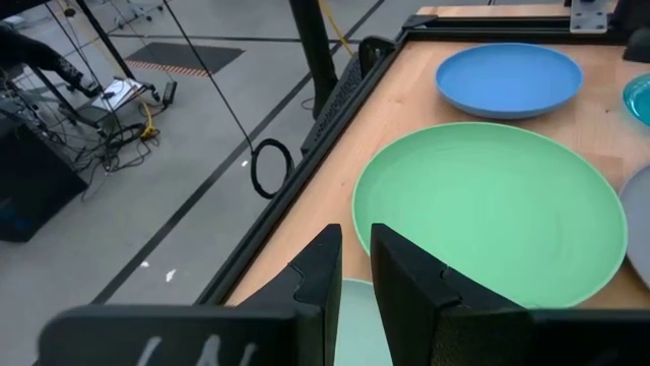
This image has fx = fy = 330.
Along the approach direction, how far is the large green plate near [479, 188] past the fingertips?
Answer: 252 millimeters.
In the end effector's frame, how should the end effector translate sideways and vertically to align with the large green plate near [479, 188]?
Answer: Right: 161 millimeters and down: 74 millimeters.
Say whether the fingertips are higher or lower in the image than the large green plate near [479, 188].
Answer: Lower.
